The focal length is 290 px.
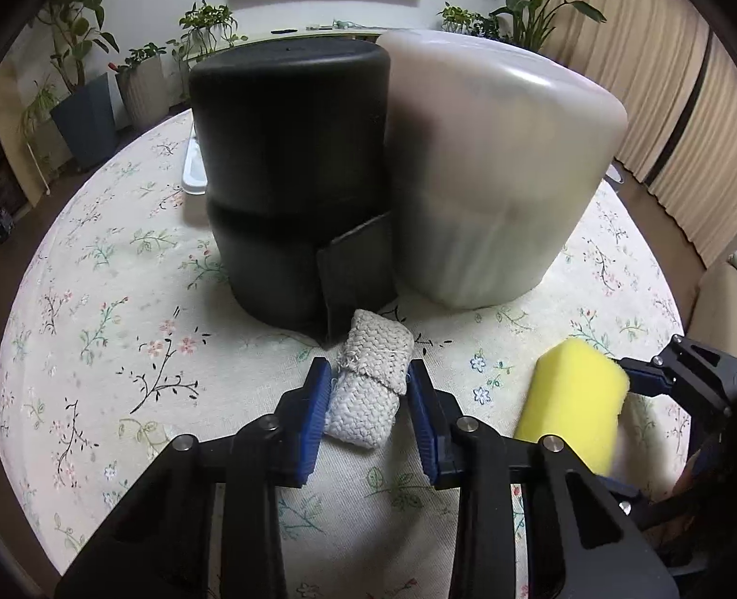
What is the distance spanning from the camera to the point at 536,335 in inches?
5.68

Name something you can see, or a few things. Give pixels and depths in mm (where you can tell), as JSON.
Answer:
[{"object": "black bin", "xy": [293, 192], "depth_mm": 81}, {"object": "knitted cloth", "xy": [371, 392], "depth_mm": 104}, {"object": "counter", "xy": [110, 323]}]

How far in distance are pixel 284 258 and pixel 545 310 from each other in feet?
0.491

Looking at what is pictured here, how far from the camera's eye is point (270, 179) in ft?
0.251

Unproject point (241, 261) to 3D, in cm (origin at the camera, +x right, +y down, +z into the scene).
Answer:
(-5.0, -1.5, 10.6)

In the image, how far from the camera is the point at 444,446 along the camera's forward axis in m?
0.071

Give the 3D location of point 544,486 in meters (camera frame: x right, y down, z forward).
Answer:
(0.045, 0.047, 0.052)

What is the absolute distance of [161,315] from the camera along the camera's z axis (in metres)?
0.131

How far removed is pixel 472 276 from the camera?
12.4 cm

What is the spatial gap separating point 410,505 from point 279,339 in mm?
95

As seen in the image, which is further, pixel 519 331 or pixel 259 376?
pixel 519 331

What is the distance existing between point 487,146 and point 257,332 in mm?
124

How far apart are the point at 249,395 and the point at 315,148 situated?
0.336 feet

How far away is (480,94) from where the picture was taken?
6.2 cm

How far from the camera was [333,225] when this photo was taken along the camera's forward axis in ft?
0.299

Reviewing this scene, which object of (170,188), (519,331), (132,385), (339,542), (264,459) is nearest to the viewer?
(264,459)

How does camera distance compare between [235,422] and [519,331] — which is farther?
[519,331]

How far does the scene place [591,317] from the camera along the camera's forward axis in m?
0.154
